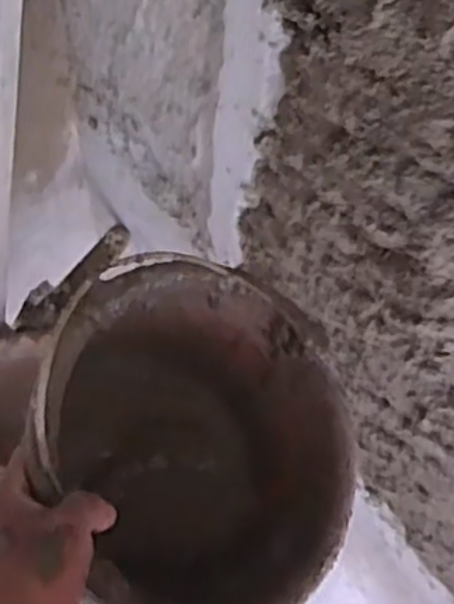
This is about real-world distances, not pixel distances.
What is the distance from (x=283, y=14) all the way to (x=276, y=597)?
0.529 m

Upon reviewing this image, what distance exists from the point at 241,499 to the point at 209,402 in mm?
80

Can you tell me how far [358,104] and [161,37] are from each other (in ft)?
1.420

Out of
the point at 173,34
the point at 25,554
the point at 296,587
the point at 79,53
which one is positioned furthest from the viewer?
the point at 79,53

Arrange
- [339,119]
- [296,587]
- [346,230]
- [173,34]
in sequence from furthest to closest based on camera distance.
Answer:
[173,34], [346,230], [339,119], [296,587]

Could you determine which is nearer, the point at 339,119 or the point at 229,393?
the point at 229,393

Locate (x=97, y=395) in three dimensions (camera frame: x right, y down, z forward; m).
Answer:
(-0.109, 0.078, 0.701)

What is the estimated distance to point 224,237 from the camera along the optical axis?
1.332 meters

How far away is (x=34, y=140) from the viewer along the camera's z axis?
5.509 ft

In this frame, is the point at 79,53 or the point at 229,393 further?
the point at 79,53

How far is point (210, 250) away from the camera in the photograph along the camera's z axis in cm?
143.5

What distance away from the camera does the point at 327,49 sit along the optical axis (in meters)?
0.768

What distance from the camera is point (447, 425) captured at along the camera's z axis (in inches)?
40.73

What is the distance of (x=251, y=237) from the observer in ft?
4.067

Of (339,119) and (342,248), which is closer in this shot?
(339,119)

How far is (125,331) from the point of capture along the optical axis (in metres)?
0.694

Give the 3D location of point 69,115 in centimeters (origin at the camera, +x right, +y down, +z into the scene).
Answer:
(-32.2, -38.1, 165.8)

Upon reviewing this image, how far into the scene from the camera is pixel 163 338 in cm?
68.4

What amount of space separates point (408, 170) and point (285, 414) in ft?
0.894

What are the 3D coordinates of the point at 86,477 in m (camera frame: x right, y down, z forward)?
(-0.117, 0.144, 0.694)

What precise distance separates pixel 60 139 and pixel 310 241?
2.765 ft

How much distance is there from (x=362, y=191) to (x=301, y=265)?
0.928 ft

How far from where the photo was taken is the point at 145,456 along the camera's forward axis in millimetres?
694
